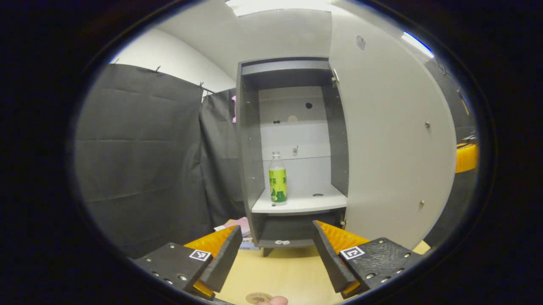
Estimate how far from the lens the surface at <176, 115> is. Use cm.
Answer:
97.0
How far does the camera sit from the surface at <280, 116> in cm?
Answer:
73.2
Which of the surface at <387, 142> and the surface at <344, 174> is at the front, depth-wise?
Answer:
surface at <387, 142>
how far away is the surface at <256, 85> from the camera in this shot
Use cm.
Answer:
64.5
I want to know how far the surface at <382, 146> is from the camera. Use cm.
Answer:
22.4
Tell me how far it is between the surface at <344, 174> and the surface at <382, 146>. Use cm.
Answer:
29.8
